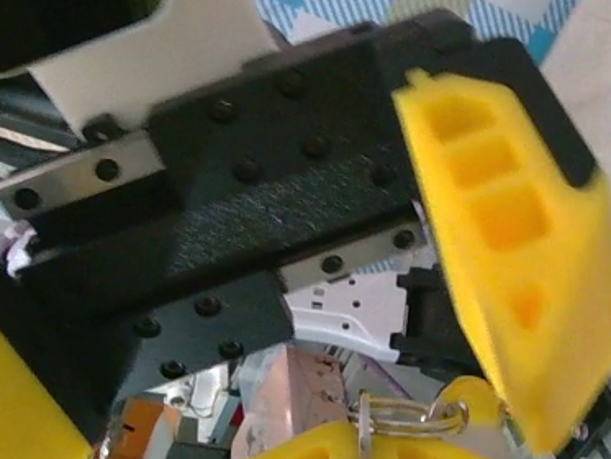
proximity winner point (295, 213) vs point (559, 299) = point (559, 299)
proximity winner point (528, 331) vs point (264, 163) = point (528, 331)
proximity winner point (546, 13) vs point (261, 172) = point (261, 172)
